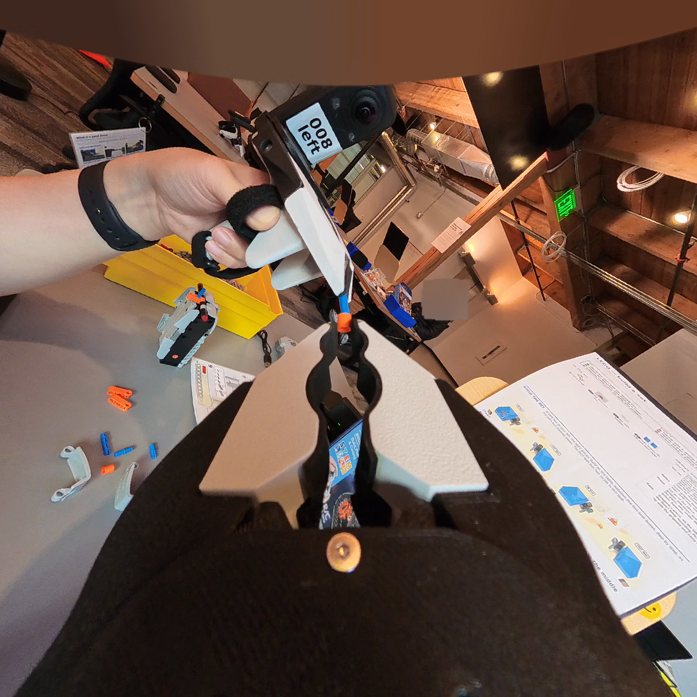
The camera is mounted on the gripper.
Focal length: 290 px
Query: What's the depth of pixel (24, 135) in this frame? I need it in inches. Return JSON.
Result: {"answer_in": 64.2}
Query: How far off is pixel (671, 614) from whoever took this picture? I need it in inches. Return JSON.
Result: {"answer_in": 105.6}
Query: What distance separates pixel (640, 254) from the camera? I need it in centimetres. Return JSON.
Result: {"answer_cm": 397.1}
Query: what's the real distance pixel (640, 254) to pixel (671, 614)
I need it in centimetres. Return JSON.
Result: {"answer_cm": 405.3}
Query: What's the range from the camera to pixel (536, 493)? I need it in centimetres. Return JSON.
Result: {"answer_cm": 6.3}
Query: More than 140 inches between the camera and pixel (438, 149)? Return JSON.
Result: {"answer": true}
